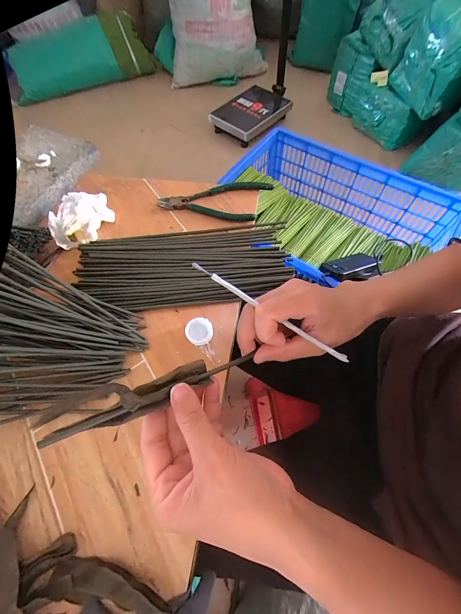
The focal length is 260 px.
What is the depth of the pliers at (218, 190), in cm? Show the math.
Edges: (157, 204), (273, 186)
Physical size parallel to the image plane ≈ 18.5 cm
Apparent size = √((273 - 157)² + (204 - 186)²) = 117 px
Depth = focal length × physical size / apparent size = 260 × 18.5 / 117 = 41.1 cm
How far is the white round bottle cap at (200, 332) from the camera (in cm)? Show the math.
Edges: (199, 317), (199, 347)
Physical size parallel to the image plane ≈ 3.7 cm
Apparent size = 347 - 317 = 30 px
Depth = focal length × physical size / apparent size = 260 × 3.7 / 30 = 32.1 cm
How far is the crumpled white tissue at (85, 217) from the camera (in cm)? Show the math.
Edges: (48, 220), (115, 220)
Physical size parallel to the image plane ≈ 10.2 cm
Apparent size = 115 - 48 = 67 px
Depth = focal length × physical size / apparent size = 260 × 10.2 / 67 = 39.6 cm
